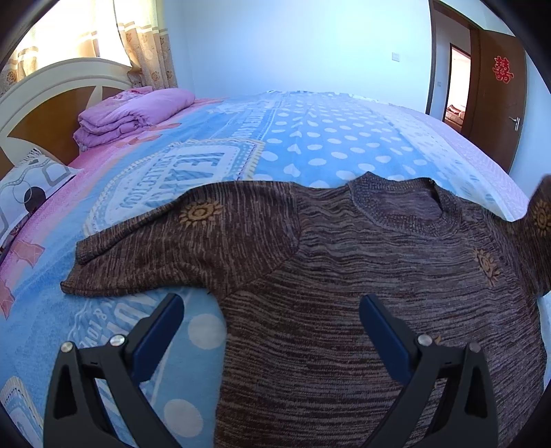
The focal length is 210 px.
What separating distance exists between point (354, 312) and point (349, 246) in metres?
0.069

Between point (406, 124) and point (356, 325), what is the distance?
29.19 inches

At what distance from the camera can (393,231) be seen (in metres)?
0.207

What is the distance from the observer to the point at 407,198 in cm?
24.3

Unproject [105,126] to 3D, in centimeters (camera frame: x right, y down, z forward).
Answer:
(-68.3, -45.1, 59.4)

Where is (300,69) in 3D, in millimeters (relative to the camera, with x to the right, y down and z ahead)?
(292, -1528, 1492)

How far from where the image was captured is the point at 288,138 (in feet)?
1.331

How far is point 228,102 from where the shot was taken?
2.673 feet

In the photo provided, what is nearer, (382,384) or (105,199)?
(382,384)

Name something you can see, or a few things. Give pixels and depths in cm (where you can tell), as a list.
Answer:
- bedspread (310, 138): 41.0 cm
- brown knitted sweater (344, 276): 17.4 cm
- pillow (24, 193)

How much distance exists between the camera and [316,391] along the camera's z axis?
4.32 inches

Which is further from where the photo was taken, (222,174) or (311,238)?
(222,174)

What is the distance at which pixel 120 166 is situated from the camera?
0.391 m

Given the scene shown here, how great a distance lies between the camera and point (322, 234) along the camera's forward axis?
208 mm

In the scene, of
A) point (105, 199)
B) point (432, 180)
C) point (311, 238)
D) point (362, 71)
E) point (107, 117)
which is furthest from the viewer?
point (362, 71)

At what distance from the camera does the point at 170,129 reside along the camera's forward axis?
21.62 inches

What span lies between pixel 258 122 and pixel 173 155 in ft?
0.796

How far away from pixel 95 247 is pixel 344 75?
2.163m
